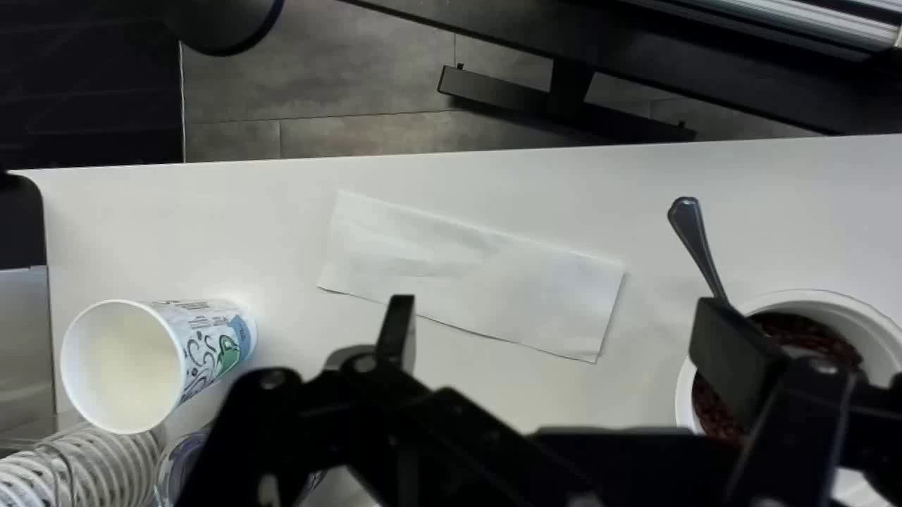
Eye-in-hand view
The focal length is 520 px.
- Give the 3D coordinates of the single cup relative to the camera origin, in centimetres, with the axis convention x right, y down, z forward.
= (-23.0, 8.3, 40.3)
